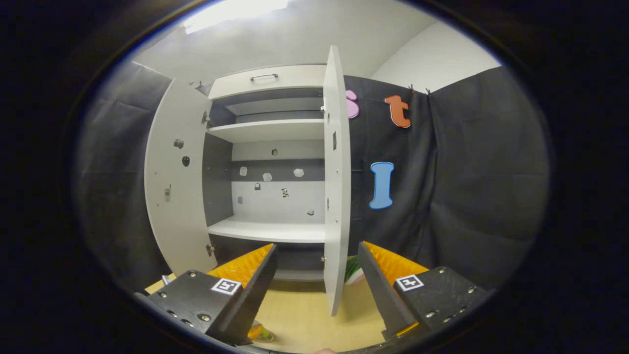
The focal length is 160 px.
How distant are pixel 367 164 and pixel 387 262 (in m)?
0.87

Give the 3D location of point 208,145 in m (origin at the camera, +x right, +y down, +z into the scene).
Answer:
(-0.470, -0.177, 0.564)

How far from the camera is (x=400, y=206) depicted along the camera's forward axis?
947mm

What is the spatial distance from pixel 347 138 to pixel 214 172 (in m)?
0.65

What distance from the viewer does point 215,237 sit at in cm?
59.3

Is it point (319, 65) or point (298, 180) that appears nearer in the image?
point (319, 65)

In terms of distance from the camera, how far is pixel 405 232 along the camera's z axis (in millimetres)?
981

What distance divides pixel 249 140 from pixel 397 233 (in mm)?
1184

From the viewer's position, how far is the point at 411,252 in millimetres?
1014

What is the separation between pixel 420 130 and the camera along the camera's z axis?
0.91 m

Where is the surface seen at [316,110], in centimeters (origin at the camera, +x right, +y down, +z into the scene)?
(0.5, -44.9, 80.8)

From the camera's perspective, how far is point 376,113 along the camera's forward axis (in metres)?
0.88

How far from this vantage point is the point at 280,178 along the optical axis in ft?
2.81

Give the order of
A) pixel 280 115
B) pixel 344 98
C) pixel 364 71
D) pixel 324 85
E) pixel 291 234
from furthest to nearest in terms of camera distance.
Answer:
pixel 364 71, pixel 280 115, pixel 291 234, pixel 324 85, pixel 344 98

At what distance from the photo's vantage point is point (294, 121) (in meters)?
0.55

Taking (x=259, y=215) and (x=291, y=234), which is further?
(x=259, y=215)

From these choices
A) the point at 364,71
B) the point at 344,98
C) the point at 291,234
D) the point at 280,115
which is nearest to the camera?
the point at 344,98

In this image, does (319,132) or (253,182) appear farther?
(253,182)

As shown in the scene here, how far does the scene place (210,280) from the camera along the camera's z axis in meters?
0.06

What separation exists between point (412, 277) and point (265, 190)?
0.86 metres

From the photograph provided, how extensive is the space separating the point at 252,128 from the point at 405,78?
1713 mm

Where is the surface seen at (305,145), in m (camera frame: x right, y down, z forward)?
(-0.055, -0.222, 0.847)

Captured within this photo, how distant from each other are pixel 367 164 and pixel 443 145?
644 mm
